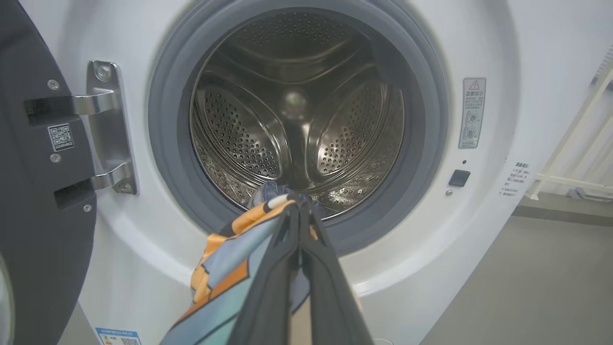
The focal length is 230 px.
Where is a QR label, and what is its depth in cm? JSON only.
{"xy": [60, 134], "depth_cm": 16.7}
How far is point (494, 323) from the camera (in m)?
0.59
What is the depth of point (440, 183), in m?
0.29
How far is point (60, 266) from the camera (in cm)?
18.7
